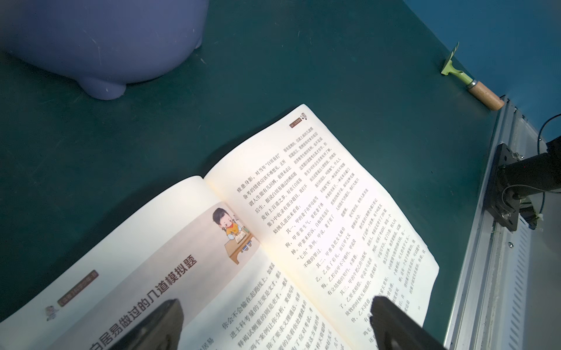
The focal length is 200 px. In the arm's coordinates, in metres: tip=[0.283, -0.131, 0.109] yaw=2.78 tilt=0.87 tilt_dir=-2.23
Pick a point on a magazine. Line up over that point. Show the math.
Magazine: at (256, 259)
Going straight down, the gripper lands at: (252, 280)
Gap right in the image ≈ 0.003 m
Gap up in the image ≈ 0.014 m
Image right, in the arm's axes = (cos(yaw), sin(yaw)) = (cos(2.78), sin(2.78)) = (-0.935, 0.354)
Image up, in the arm's axes = (-sin(yaw), cos(yaw)) = (-0.354, -0.935)
Move = gap right * image right + gap up * image up = 0.003 * (-0.935, 0.354) + 0.014 * (-0.354, -0.935) = (-0.008, -0.012) m
Target = tip + move = (0.283, -0.131) + (-0.008, -0.012) = (0.275, -0.143) m
Length of the move = sqrt((-0.008)^2 + (-0.012)^2) = 0.014 m
Already lined up (within 0.02 m)? 0.014 < 0.02, so yes
